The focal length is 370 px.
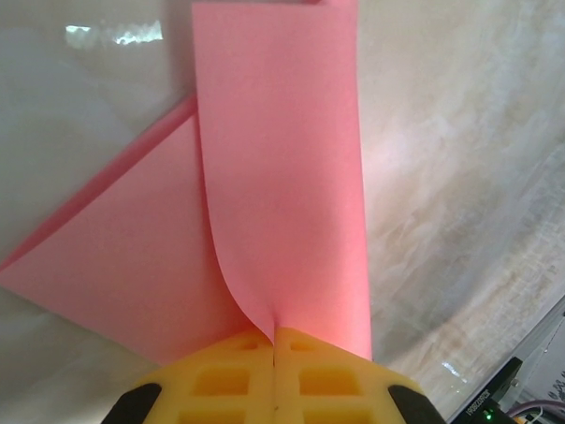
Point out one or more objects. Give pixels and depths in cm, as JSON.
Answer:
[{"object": "pink paper", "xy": [278, 170], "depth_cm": 7.5}]

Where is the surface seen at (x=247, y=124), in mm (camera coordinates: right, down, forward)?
(-7, -16, 68)

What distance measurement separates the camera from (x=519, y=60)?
13.0cm

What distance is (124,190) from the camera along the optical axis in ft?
0.201

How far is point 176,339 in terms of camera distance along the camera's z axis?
0.264ft

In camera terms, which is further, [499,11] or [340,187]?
[499,11]

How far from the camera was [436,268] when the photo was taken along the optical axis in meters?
0.166

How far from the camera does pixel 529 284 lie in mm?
319

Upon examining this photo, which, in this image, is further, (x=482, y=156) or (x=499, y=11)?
(x=482, y=156)

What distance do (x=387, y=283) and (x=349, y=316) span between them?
1.82 inches

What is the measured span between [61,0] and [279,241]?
0.056m

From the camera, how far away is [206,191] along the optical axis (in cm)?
7.0

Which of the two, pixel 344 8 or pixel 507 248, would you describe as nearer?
pixel 344 8

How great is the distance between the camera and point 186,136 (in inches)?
2.50

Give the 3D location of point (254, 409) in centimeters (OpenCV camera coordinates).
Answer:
(-0.4, 3.0, 5.6)

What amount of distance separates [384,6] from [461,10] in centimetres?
3.2

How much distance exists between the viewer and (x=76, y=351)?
70 mm

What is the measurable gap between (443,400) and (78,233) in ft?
1.117
